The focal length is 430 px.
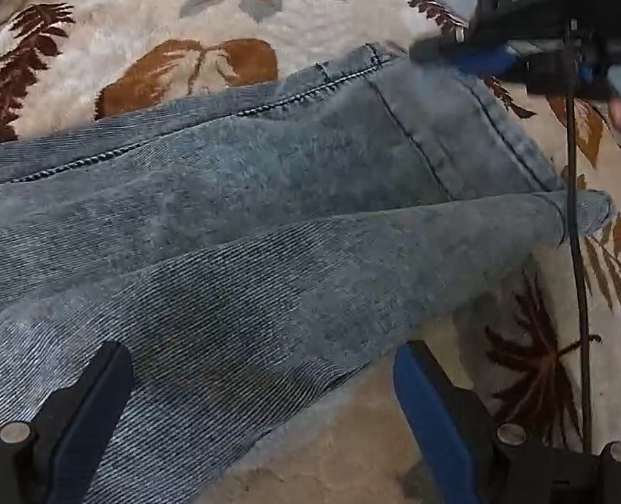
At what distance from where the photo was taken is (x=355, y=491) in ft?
0.470

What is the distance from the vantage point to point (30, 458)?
58mm

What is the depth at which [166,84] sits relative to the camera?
9.55 inches

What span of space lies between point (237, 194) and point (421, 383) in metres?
0.131

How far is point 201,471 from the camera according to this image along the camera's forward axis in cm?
10.5

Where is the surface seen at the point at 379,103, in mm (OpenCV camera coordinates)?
(44, -91, 249)

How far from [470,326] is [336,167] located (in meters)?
0.106

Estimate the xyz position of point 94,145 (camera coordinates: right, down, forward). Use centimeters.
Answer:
(-11.4, -5.7, 19.8)

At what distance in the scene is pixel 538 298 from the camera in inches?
8.34

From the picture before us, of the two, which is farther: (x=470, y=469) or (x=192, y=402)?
(x=192, y=402)

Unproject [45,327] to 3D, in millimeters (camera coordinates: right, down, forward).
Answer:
(-91, 28, 124)

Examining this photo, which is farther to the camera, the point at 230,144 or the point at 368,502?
the point at 230,144

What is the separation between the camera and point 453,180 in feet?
0.734

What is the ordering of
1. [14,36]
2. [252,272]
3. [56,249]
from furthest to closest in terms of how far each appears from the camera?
1. [14,36]
2. [56,249]
3. [252,272]

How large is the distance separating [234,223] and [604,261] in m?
0.248

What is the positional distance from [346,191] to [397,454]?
0.126 metres

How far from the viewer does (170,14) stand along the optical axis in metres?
0.299

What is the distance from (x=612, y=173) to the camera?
31.5 cm

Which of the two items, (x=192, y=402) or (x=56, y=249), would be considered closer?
(x=192, y=402)

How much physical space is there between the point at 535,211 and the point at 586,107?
294mm

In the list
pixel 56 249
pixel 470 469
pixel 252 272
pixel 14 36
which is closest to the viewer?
pixel 470 469

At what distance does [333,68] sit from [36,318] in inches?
9.26

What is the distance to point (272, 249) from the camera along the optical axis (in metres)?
0.137
